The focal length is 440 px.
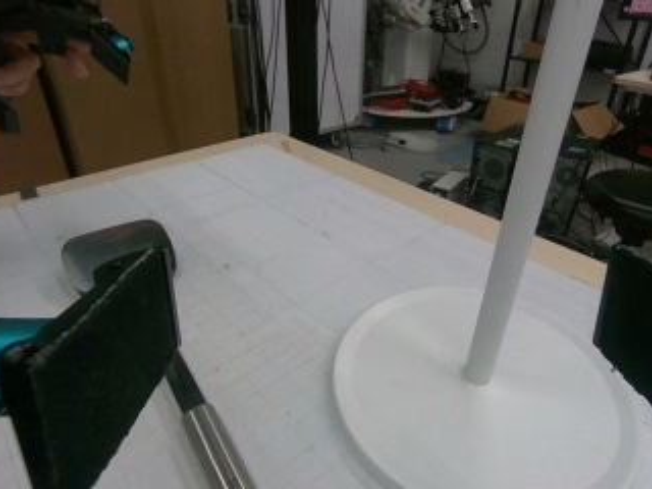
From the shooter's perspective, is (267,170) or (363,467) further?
(267,170)

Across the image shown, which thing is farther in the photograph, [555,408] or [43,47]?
[43,47]

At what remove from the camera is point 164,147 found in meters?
2.074

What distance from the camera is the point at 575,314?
1.261 feet

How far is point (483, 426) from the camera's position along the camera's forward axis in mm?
278

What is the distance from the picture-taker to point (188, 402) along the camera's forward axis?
11.84 inches

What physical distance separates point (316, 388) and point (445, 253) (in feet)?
0.735

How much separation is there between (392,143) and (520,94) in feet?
2.849

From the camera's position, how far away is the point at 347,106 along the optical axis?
282.7 cm

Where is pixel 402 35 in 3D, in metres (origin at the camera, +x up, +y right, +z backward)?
(1.495, 0.547, -3.142)

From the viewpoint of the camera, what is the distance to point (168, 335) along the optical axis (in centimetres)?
8.1

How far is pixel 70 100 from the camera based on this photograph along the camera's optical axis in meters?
1.756

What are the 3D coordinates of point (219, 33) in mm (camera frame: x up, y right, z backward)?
(962, -487, -2023)

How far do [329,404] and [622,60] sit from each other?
3156 mm

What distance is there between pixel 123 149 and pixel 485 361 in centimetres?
200.6

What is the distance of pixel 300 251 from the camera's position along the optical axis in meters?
0.479

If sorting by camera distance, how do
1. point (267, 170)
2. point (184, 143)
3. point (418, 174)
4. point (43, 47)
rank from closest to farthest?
point (43, 47) → point (267, 170) → point (184, 143) → point (418, 174)
